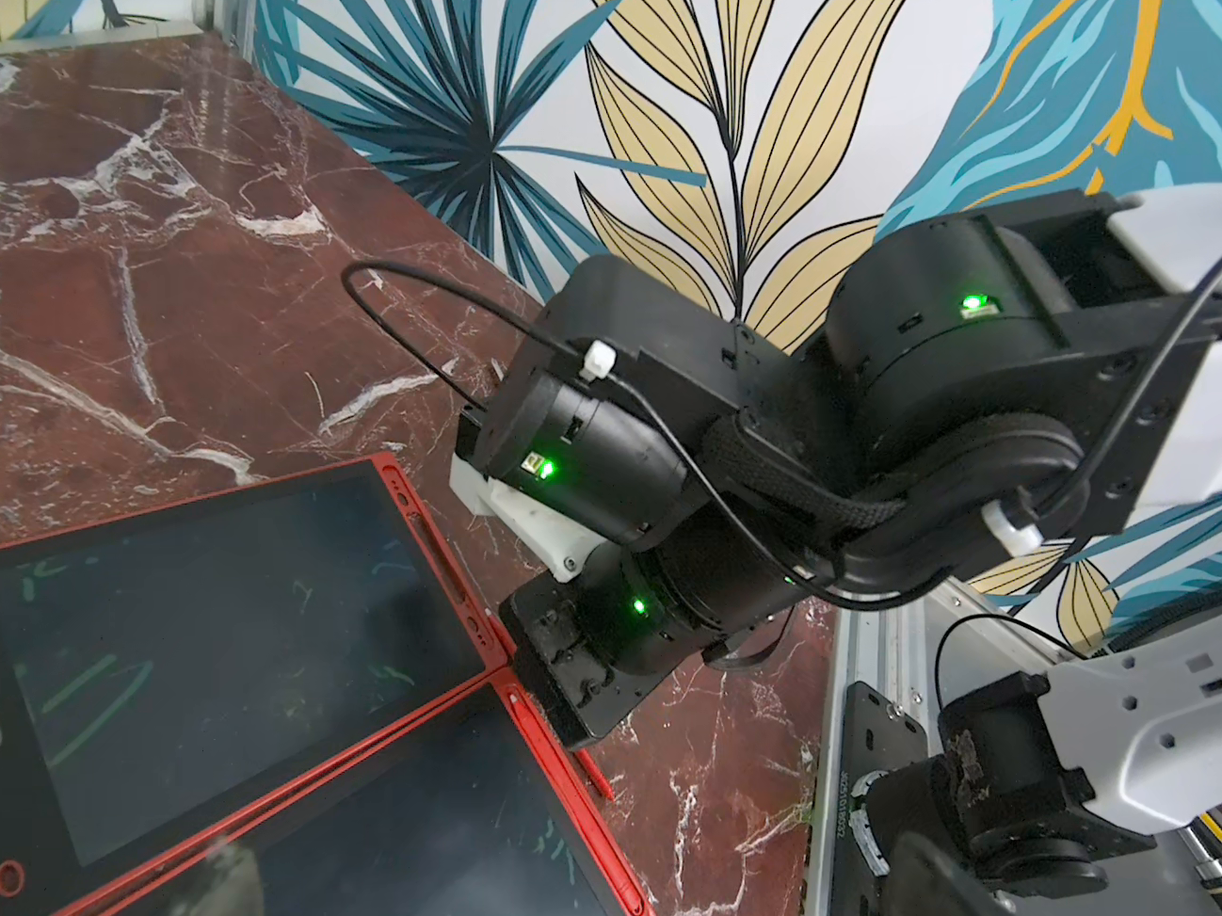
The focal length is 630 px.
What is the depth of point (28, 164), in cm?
38.4
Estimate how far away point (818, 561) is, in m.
0.190
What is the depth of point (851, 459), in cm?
17.3
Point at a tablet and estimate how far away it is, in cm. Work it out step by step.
Position in the image: (151, 667)
Edge pixels: (102, 522), (255, 814)
Span in pixels = sqrt((255 - 102)^2 + (814 - 522)^2) = 330 px
True span: about 14.4 cm
Depth = focal length * true span / span in pixels = 630 * 14.4 / 330 = 27.5 cm
